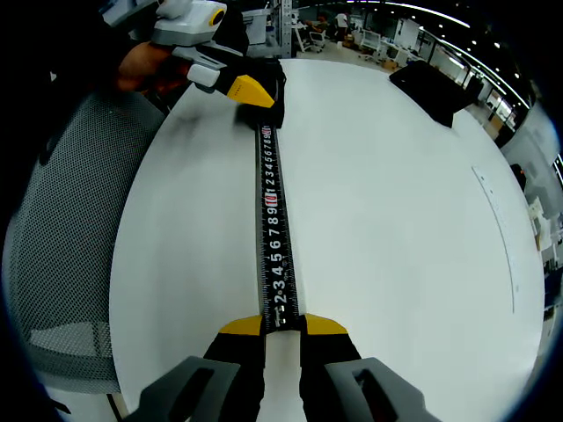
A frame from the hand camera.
* **point x=242, y=149 depth (from camera) (meters):** 0.201
* **3D dist point x=318, y=309 to point x=254, y=258 (meters):** 0.064
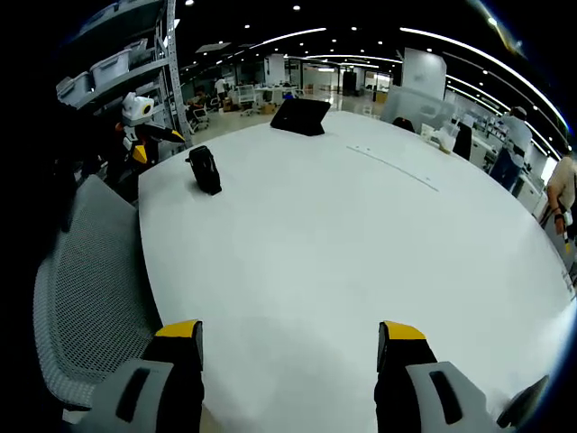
* **point x=370, y=98 depth (from camera) (meters):** 4.292
* **3D dist point x=376, y=254 to point x=372, y=240 (meters):** 0.026
